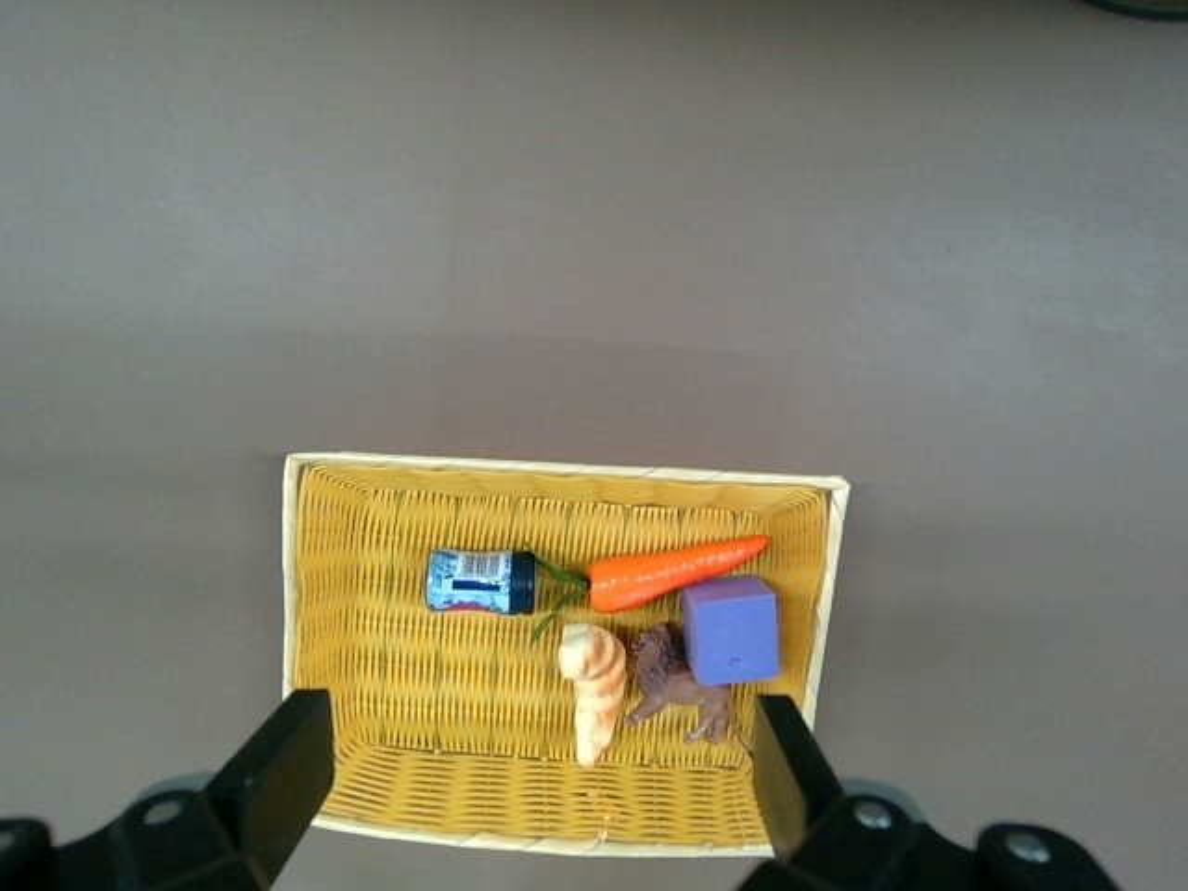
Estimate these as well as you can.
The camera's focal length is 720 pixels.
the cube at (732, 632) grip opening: 6.5 cm
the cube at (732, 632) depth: 51.3 cm
